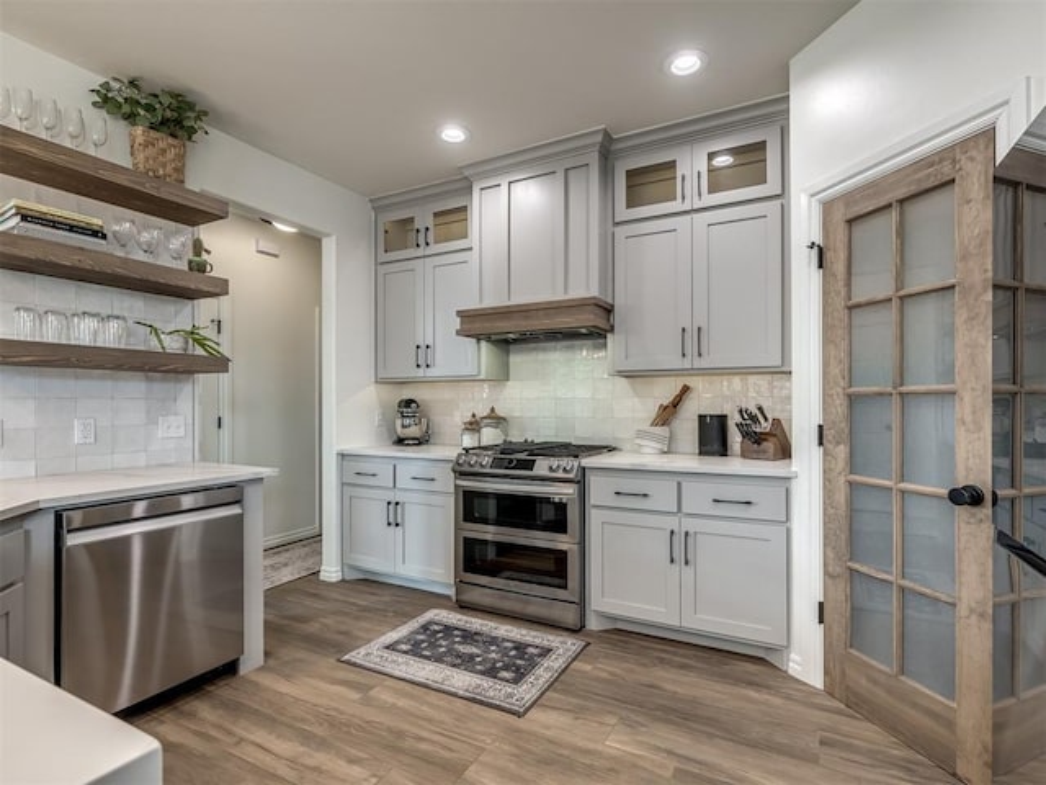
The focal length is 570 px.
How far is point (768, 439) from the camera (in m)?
2.965
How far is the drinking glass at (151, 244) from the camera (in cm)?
267.1
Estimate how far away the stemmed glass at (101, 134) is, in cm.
256.2
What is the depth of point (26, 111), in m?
2.275
